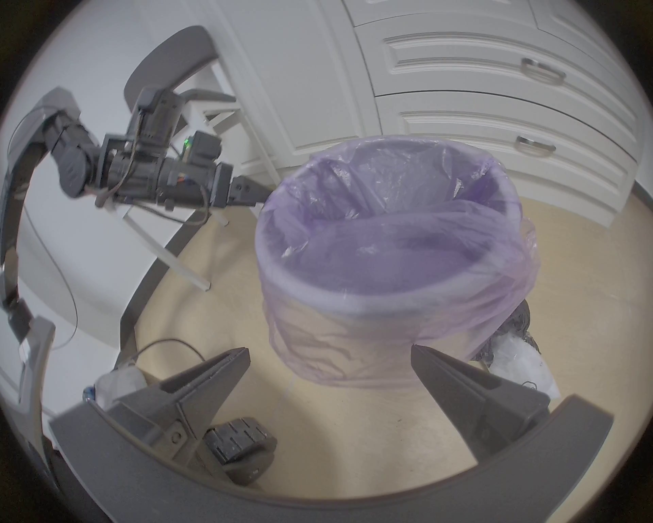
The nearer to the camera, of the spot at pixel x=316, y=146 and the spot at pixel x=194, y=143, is the spot at pixel x=194, y=143.
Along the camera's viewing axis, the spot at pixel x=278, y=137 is 0.570 m out.
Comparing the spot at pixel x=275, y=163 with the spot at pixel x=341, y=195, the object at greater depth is the spot at pixel x=275, y=163.
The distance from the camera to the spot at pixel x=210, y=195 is 0.167 m.
